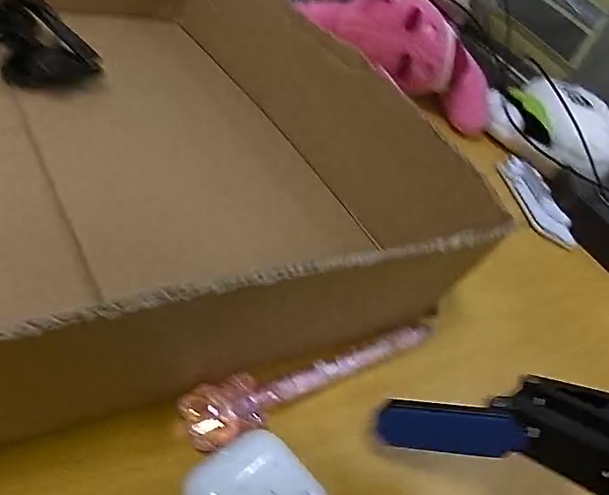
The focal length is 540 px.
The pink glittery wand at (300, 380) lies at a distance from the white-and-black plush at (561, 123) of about 53.9 centimetres.
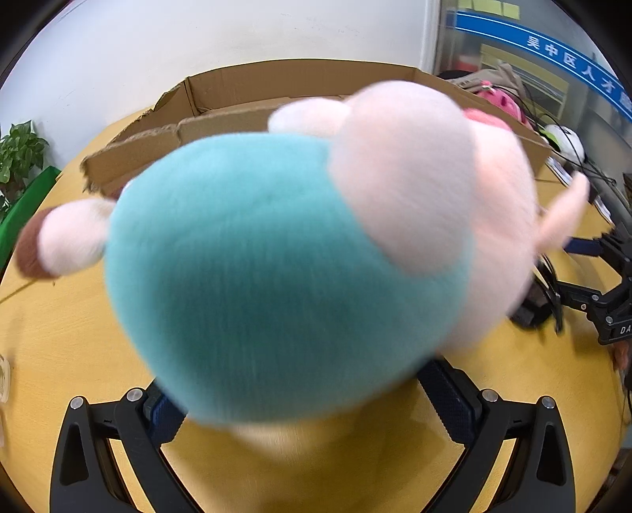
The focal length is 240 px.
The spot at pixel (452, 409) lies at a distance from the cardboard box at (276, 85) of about 42.7 centimetres.
